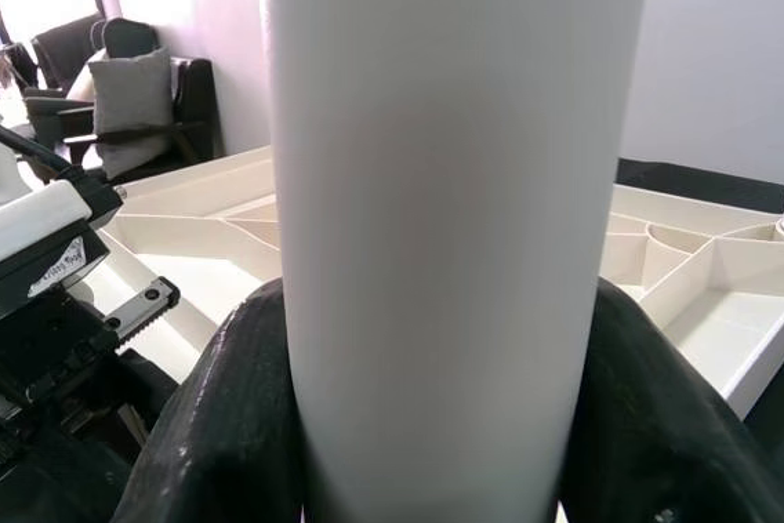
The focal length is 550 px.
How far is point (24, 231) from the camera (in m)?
0.150
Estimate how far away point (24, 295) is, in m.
0.149
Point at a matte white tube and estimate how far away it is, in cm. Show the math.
Pixel: (472, 290)
Opposite edges: (283, 242), (601, 242)
Size in the image = 601 - 283 = 318 px
Actual size ~ 3.3 cm
Depth = focal length * actual size / size in the image = 550 * 3.3 / 318 = 5.7 cm
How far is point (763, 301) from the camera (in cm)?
30.0
